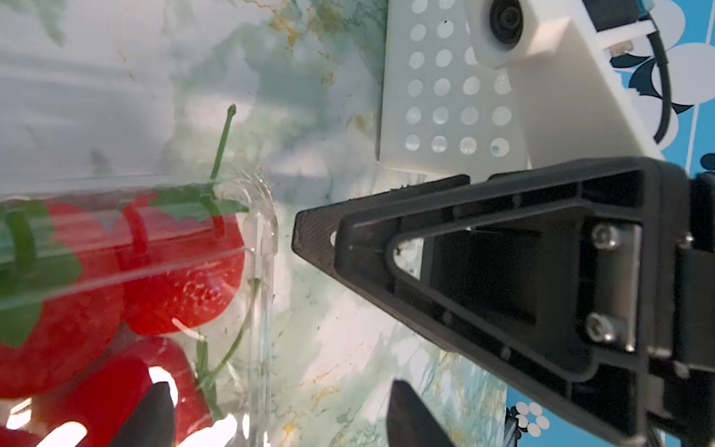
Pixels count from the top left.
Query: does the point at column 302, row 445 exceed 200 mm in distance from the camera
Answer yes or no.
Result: Yes
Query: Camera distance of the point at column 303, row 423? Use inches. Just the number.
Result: 9.5
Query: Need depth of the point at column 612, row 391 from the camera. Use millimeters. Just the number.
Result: 129
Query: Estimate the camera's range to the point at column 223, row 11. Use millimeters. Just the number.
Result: 151
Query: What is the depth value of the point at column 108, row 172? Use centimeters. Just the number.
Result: 12.1
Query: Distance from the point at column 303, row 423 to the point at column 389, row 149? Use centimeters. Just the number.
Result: 14.6
